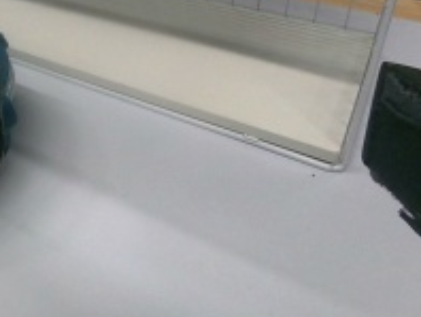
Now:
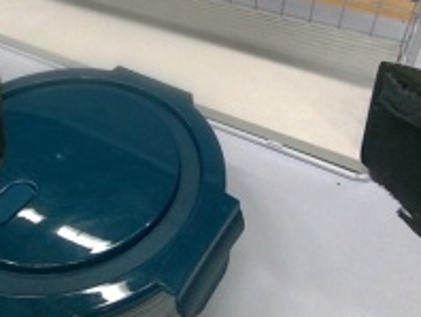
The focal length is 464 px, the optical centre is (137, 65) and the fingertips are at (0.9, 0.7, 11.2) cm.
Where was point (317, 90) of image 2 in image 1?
[293, 84]
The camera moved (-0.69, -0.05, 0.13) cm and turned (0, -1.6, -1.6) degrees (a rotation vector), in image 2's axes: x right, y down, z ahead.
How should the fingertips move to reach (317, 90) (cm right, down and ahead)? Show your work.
In image 1: (293, 84)
Lens distortion: small
Corrected for the turn = (293, 84) rotated by (0, 1.6, 1.6) degrees = (307, 89)
Shift in x = 307 − 317 = -10 px
Pixels from centre = 307 − 137 = 170 px
Depth = (focal length × move right − pixels from centre × move ahead) / shift = (464 × (-0.69) − 170 × 0.13) / (-10) = (-320.16 − 22.1) / (-10) = -342.26 / (-10) = 34.2 cm
Right of the camera = (x − centre x) × depth / focal length = (317 − 137) × 34.2 / 464 = 13.3 cm
Down from the camera = (y − centre y) × depth / focal length = (90 − 65) × 34.2 / 464 = 1.8 cm
Offset = (right, down, depth) − fingertips = (13.3, 1.8, 34.2) − (0.9, 0.7, 11.2) = (12.4, 1.1, 23.0) cm
Would the fingertips close on that exact spot? no
